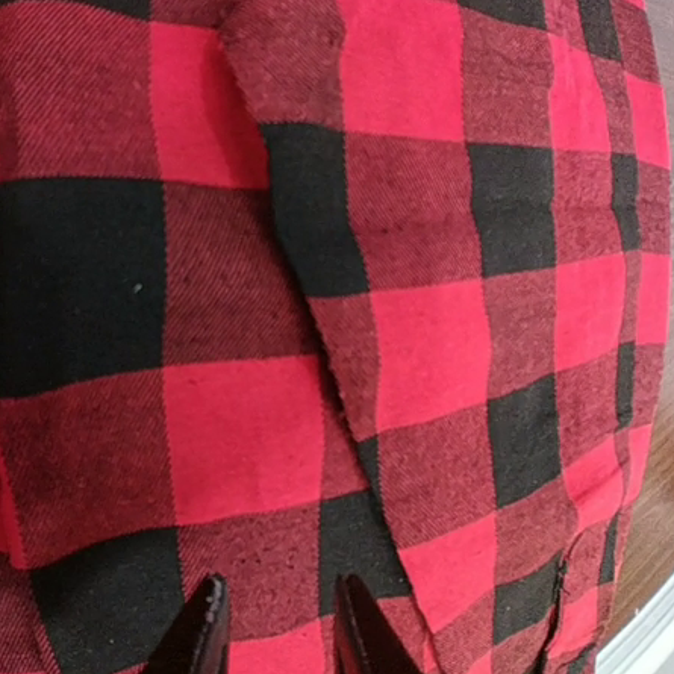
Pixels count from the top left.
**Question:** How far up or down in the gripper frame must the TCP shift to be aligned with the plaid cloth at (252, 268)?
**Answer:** Move the gripper 5.3 centimeters up.

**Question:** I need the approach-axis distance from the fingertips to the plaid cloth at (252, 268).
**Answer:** Roughly 4.6 centimeters ahead of the tips.

